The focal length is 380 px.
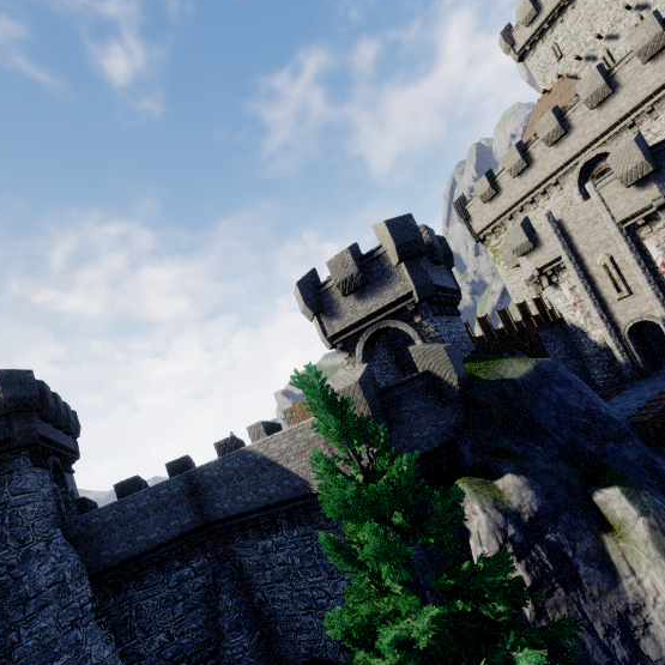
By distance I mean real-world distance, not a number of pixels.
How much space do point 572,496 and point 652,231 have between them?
16568mm

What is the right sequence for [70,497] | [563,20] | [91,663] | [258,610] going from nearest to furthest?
[91,663], [258,610], [70,497], [563,20]

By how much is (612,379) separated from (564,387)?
40.5 feet

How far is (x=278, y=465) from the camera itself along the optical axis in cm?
1519

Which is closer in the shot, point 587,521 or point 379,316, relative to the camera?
point 587,521

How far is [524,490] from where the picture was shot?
11076mm

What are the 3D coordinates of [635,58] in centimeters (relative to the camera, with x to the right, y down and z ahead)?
(1702, -1529, 2201)

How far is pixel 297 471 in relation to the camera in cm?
1467

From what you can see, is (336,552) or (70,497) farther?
(70,497)

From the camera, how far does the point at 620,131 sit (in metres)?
23.6

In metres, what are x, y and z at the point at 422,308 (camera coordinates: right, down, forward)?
(3.93, -1.00, 16.64)

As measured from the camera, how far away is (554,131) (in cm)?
2593

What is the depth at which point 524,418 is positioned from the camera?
13087mm

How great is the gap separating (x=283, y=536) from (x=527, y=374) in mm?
11920

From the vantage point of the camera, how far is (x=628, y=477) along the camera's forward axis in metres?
10.8

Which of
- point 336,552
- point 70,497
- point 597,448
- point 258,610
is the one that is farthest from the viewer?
point 70,497

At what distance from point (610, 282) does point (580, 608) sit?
1880cm

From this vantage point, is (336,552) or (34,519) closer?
(336,552)

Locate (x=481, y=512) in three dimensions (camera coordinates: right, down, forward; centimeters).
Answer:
(440, 532, 1098)

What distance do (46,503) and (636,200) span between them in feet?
104

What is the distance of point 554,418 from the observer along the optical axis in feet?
43.2

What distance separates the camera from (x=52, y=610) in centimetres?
1391

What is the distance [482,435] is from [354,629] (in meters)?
7.84
